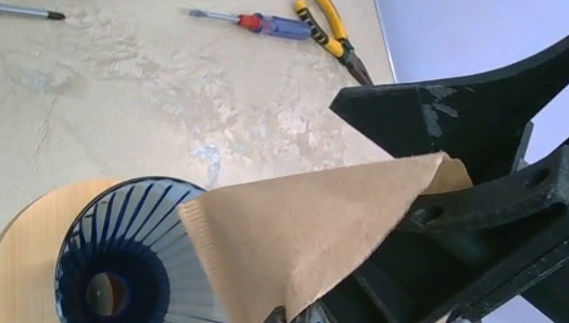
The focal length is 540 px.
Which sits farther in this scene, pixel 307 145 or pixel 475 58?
pixel 475 58

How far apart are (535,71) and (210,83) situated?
1.200ft

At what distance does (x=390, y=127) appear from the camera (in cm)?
26.4

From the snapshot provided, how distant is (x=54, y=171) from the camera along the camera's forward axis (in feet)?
1.381

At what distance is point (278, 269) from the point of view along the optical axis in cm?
15.2

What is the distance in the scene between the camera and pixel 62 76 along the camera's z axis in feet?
1.454

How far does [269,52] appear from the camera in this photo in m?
0.611

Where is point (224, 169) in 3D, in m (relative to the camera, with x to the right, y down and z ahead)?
(-0.057, 0.008, 0.531)

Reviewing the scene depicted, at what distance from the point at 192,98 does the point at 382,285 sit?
376 mm

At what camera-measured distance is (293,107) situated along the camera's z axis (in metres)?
0.616

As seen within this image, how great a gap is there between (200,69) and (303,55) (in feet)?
0.505

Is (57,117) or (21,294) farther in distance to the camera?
(57,117)

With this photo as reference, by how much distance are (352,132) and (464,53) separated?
0.702 feet

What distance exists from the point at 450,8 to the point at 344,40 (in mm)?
185

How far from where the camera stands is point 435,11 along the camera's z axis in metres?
0.779

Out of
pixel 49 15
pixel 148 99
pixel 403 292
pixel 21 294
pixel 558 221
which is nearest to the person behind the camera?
pixel 558 221

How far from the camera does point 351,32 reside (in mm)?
725

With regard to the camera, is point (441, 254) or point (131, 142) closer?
point (441, 254)

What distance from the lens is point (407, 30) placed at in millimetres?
812

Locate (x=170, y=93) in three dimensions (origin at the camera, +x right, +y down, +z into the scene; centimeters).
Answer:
(-10.2, -6.0, 50.9)

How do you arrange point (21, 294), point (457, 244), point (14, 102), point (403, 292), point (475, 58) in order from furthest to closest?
1. point (475, 58)
2. point (14, 102)
3. point (21, 294)
4. point (403, 292)
5. point (457, 244)

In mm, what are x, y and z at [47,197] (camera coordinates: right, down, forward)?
(-114, 18, 269)

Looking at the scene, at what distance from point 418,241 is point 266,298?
5.3 centimetres
